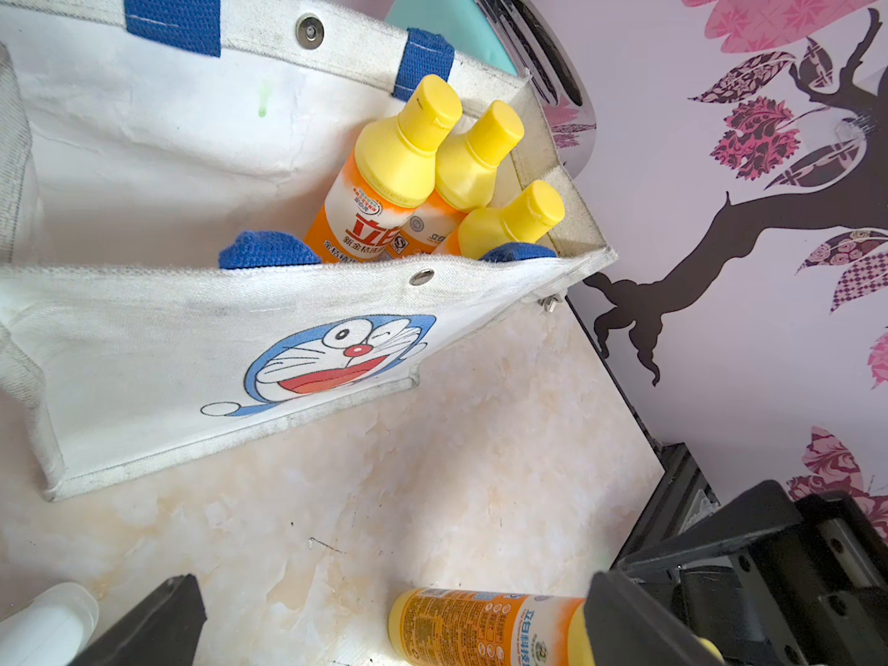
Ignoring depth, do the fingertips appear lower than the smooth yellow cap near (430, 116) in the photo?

yes

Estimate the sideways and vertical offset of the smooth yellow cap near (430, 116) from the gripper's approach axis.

right by 22 mm and up by 96 mm

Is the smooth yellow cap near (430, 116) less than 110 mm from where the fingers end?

no

